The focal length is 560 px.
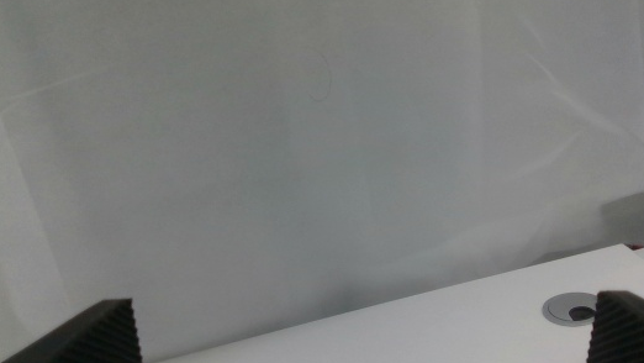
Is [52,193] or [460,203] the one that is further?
[460,203]

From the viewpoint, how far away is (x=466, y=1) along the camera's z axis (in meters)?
0.57

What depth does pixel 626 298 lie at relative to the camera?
0.11 meters

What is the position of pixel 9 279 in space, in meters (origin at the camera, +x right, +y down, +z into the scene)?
(-0.318, 0.100, 0.578)

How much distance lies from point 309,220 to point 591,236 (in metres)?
0.34

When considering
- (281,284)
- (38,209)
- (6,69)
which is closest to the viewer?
(6,69)

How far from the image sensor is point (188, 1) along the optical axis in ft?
1.75

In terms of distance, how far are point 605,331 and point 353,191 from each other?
0.49 m

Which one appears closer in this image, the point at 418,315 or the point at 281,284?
the point at 418,315

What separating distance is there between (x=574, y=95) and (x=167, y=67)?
437mm

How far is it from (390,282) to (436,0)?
31.0cm

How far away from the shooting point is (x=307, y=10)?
21.61 inches

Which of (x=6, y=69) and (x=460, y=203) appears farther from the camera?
(x=460, y=203)

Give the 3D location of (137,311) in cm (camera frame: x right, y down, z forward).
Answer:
(-19.8, 14.0, 60.5)

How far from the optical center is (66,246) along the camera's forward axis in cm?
57.7

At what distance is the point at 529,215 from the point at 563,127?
0.350 feet

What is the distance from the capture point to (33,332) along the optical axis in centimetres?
59.5

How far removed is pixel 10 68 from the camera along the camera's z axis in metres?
0.53

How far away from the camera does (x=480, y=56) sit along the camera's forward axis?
23.17 inches

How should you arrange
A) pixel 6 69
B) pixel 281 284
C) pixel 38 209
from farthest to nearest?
1. pixel 281 284
2. pixel 38 209
3. pixel 6 69

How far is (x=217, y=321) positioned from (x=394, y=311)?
196mm

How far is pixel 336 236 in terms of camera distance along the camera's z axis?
61.5 cm

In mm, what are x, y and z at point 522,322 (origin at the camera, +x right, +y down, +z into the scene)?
(187, 132, 514)
